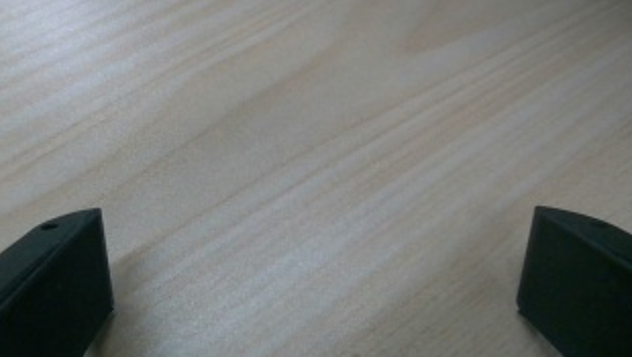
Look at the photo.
Q: What distance separates the spot at pixel (410, 235) from the camera? Reply in plain English.
A: I'd say 113 mm.
Q: Does the camera see the spot at pixel (272, 264) from a shorter distance than the spot at pixel (188, 72)? (Y/N)
A: Y.
Q: Camera-to-spot at pixel (19, 174) range? Reply in plain English.
A: 112 mm or so.
Q: Please report the distance between the lens and the spot at pixel (107, 86). Reply in plain English.
A: About 128 mm.
